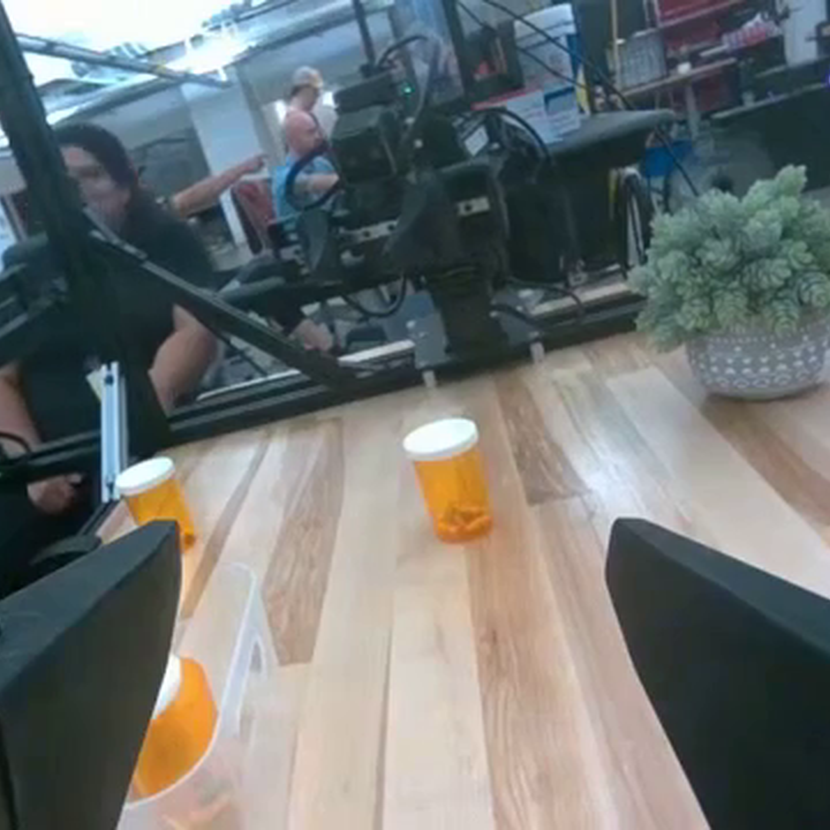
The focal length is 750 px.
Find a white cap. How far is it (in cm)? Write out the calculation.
Pixel: (443, 439)
Opposite edges: (403, 446), (476, 434)
Size in pixels = sqrt((476 - 403)**2 + (446 - 434)**2) = 74 px
True size ~ 4.5 cm
Depth = focal length * true size / size in pixels = 750 * 4.5 / 74 = 45.6 cm
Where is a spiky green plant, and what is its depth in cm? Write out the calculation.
Pixel: (766, 257)
Opposite edges: (744, 196), (775, 330)
Size in pixels = sqrt((775 - 744)**2 + (330 - 196)**2) = 138 px
True size ~ 8.9 cm
Depth = focal length * true size / size in pixels = 750 * 8.9 / 138 = 48.4 cm
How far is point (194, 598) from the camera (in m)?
0.500
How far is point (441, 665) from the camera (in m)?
0.367
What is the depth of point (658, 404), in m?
0.555
